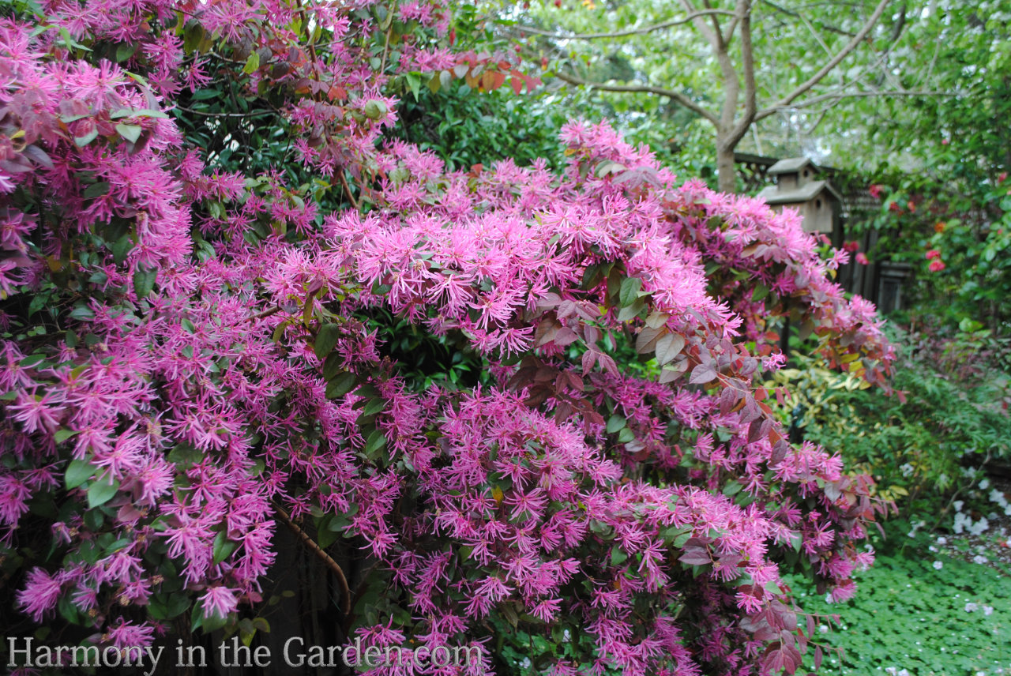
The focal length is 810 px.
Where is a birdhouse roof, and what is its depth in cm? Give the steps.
Pixel: (798, 193)
Edges: (758, 196), (836, 190)
Apparent span = sqrt((836 - 758)^2 + (196 - 190)^2) = 78 px
Real span: about 28.5 cm
Depth = focal length * real span / apparent span = 810 * 28.5 / 78 = 296.0 cm
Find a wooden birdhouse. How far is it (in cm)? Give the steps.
Pixel: (804, 194)
Edges: (772, 166), (837, 223)
Apparent span = sqrt((837 - 772)^2 + (223 - 166)^2) = 86 px
Real span: about 32.6 cm
Depth = focal length * real span / apparent span = 810 * 32.6 / 86 = 307.0 cm
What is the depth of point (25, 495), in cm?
122.9
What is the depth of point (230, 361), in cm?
140.8
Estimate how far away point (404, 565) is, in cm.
153.5
